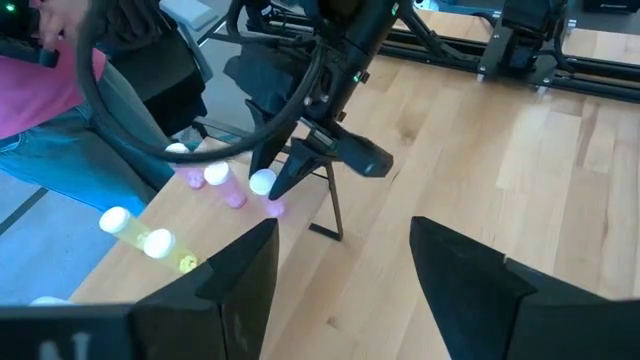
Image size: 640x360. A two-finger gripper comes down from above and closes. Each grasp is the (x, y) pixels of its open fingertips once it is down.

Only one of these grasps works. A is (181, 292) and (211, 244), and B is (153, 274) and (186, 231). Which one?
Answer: B

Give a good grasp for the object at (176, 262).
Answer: [[153, 284], [191, 226]]

